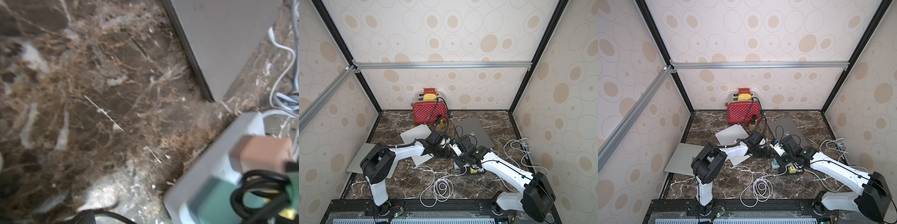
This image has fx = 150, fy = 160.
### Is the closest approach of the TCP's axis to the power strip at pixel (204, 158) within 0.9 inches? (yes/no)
no

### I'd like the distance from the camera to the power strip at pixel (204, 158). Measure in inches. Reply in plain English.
The estimated depth of the power strip at pixel (204, 158) from the camera is 6.6 inches.

